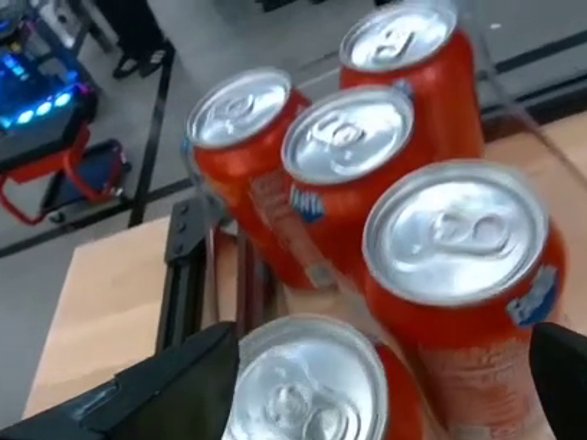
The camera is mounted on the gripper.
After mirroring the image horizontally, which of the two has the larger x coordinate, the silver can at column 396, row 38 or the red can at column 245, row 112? the red can
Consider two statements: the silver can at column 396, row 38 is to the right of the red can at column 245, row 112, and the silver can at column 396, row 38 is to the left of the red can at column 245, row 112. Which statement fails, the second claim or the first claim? the second claim
